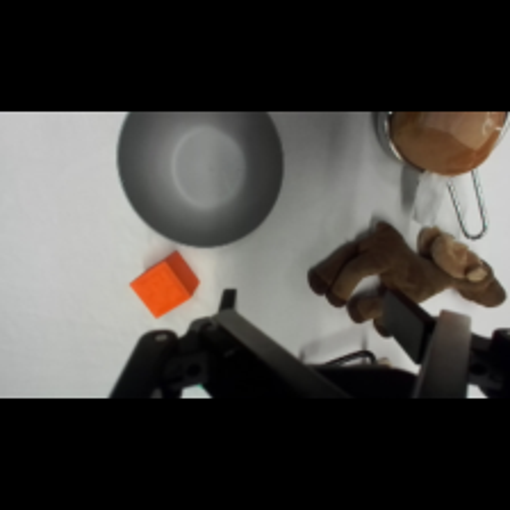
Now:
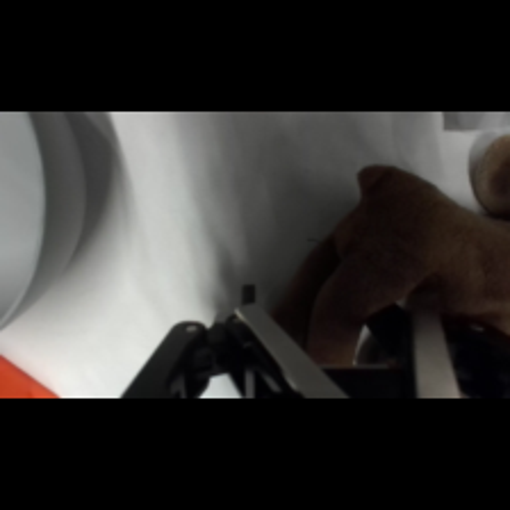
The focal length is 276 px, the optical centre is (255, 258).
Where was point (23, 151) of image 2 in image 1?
[234, 163]
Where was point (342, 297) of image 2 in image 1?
[354, 265]
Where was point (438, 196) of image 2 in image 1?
[396, 241]
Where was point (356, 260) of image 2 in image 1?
[363, 254]
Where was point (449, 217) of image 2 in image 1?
[398, 249]
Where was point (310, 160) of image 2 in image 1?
[354, 209]
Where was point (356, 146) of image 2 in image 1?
[374, 209]
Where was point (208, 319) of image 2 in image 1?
[286, 262]
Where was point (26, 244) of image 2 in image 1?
[217, 204]
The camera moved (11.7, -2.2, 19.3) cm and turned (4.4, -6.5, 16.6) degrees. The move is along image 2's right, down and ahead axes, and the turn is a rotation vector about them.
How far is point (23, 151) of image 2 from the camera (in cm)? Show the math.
Same point in image 1: (234, 163)
Lens distortion: small
Corrected for the turn = (234, 163) rotated by (-4.4, 6.5, -16.6) degrees = (243, 192)
Parallax in x = 243 - 23 = 220 px
Pixels from centre = 243 - 255 = -12 px
Depth = (focal length * move right - pixels from centre * move ahead) / parallax = (276 * 11.7 - (-12) * 19.3) / 220 = (3229.2 - (-231.6)) / 220 = 3460.8 / 220 = 15.7 cm
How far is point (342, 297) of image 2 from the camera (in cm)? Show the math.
Same point in image 1: (354, 265)
Lens distortion: small
Corrected for the turn = (354, 265) rotated by (-4.4, 6.5, -16.6) degrees = (392, 252)
Parallax in x = 392 - 342 = 50 px
Pixels from centre = 392 - 255 = 137 px
Depth = (focal length * move right - pixels from centre * move ahead) / parallax = (276 * 11.7 - 137 * 19.3) / 50 = (3229.2 - 2644.1) / 50 = 585.1 / 50 = 11.7 cm
